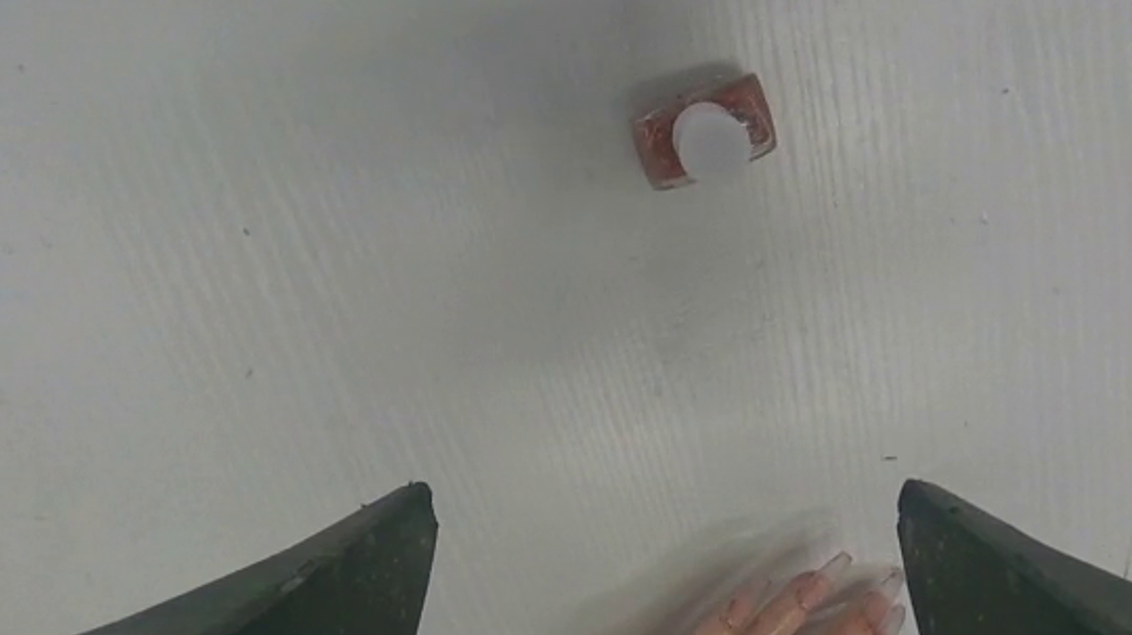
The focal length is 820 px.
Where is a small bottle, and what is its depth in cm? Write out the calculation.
Pixel: (715, 126)
Opposite edges: (639, 158), (771, 114)
Size in the image = √((771 - 639)² + (158 - 114)²) = 139 px
Actual size ≈ 3.5 cm
Distance = focal length · actual size / size in the image = 820 · 3.5 / 139 = 20.6 cm
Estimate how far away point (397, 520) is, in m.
0.13
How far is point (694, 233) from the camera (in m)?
0.25
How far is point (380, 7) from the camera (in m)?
0.22
